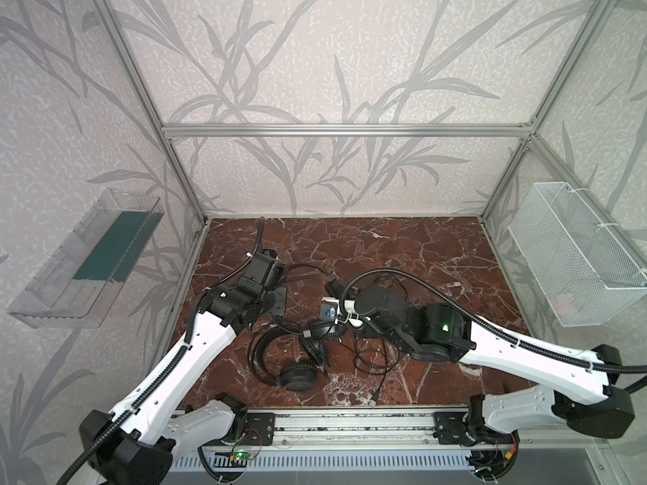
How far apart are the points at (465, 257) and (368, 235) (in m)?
0.37
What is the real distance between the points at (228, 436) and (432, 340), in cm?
49.8
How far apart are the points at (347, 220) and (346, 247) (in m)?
0.15
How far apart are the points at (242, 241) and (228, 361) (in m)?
0.46
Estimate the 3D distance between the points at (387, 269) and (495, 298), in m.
0.69
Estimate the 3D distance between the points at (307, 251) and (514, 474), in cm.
84.4
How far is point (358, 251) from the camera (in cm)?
112.8
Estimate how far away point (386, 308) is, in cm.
44.2
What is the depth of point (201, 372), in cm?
46.4
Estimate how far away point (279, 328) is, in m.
0.92
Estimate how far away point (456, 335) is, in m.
0.43
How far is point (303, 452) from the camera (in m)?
0.73
